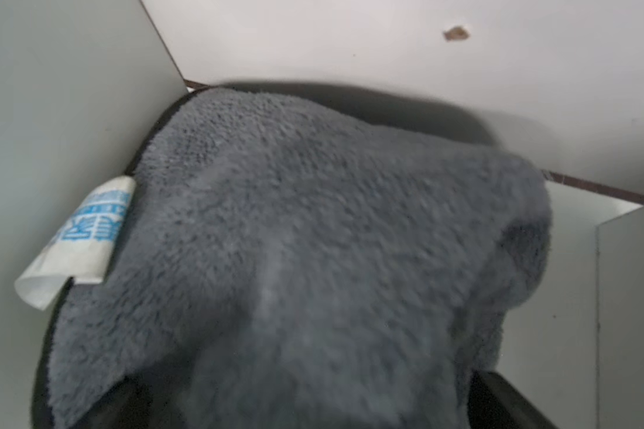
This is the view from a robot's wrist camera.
Operator: Let me know the depth of the white tag at (76, 252).
Robot: 0.096 m
Operator: The white tag at (76, 252): how wide?
Robot: 0.016 m
Operator: What does the white tag at (76, 252) measure lengthwise?
Robot: 0.037 m
